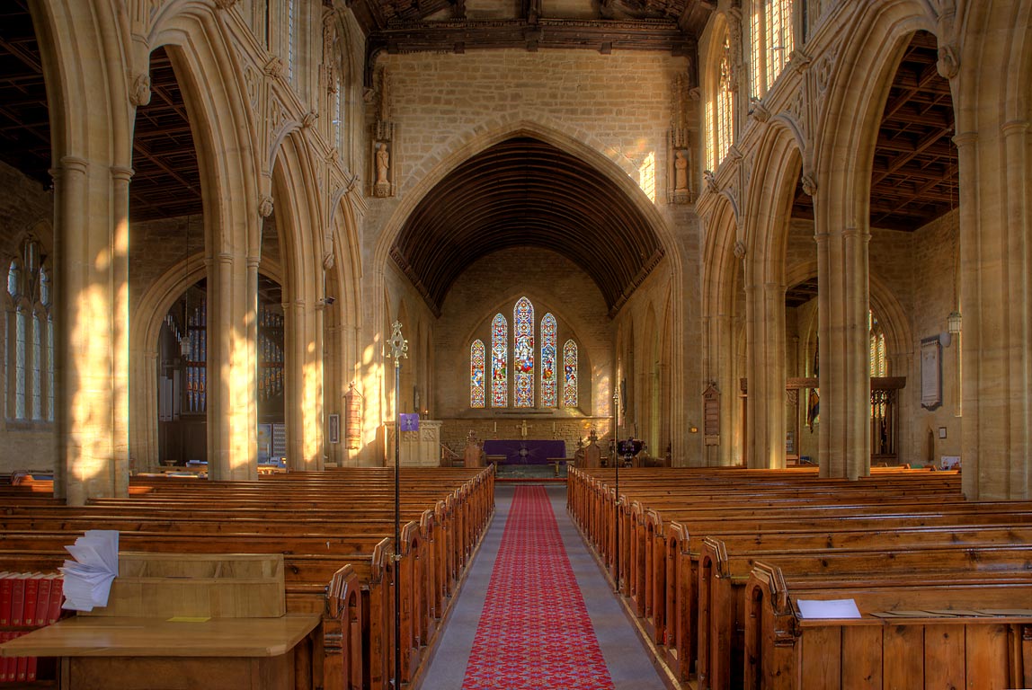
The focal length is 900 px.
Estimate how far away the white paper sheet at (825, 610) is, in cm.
331.4
